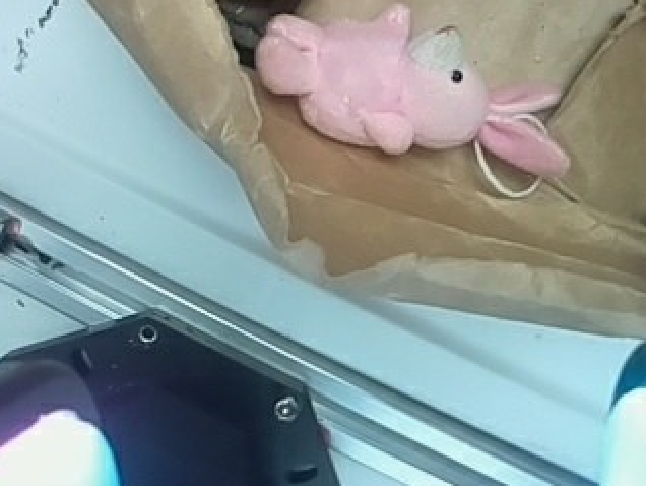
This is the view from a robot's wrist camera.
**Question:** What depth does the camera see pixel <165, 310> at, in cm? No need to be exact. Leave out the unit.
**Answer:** 26

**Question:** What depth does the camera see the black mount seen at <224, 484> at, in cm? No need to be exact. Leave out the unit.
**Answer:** 24

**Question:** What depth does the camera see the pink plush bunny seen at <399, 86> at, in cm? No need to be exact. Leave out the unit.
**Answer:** 21

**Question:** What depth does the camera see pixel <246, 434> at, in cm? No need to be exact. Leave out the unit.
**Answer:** 26

